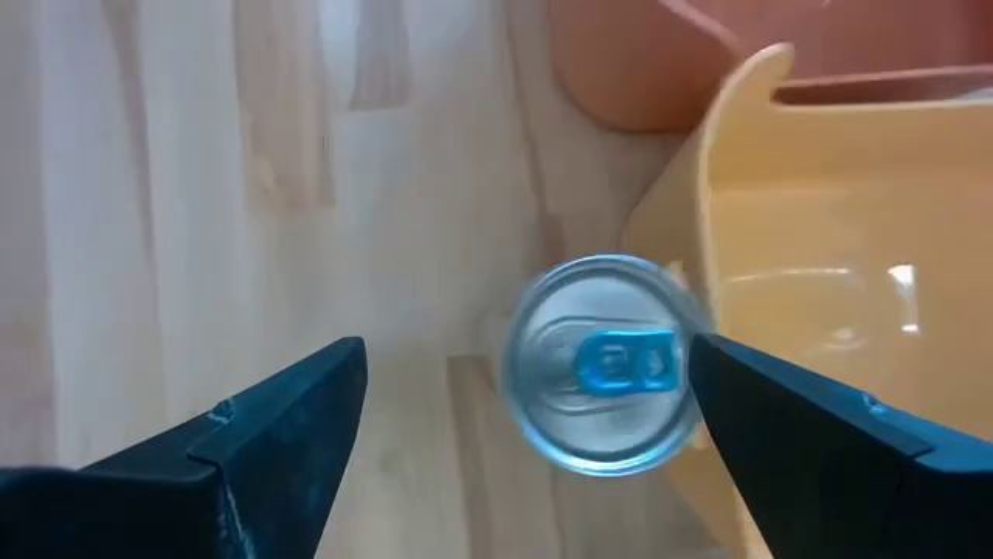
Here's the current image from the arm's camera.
gripper tip distance to the blue-and-silver can seen at x=608, y=317: 2.1 cm
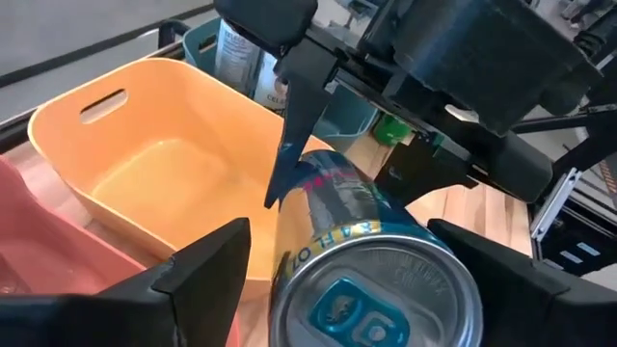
gripper tip distance to the can seen at x=376, y=288: 4.0 cm
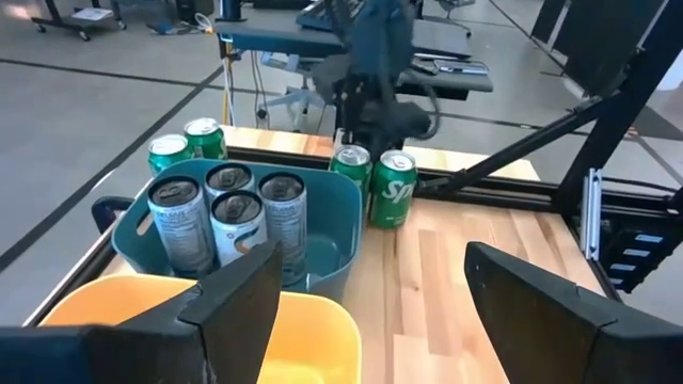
gripper tip distance to the green can seen at x=395, y=179: 41.0 cm
